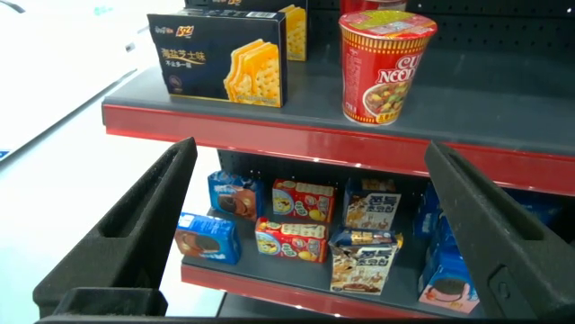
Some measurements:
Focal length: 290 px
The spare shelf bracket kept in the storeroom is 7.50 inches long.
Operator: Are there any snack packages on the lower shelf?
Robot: Yes, there are several snack packages on the lower shelf.
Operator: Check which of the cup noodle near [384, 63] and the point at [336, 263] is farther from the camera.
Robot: I think the point at [336, 263].
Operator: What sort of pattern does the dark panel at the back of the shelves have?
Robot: Rows of small holes
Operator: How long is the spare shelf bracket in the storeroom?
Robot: The spare shelf bracket is 7.50 inches long.
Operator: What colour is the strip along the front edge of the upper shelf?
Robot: The strip along the front edge of the upper shelf is red.
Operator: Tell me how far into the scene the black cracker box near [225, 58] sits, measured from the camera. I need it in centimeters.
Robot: The camera is 31 centimetres from the black cracker box near [225, 58].
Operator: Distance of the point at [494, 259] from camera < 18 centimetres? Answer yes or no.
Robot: Yes
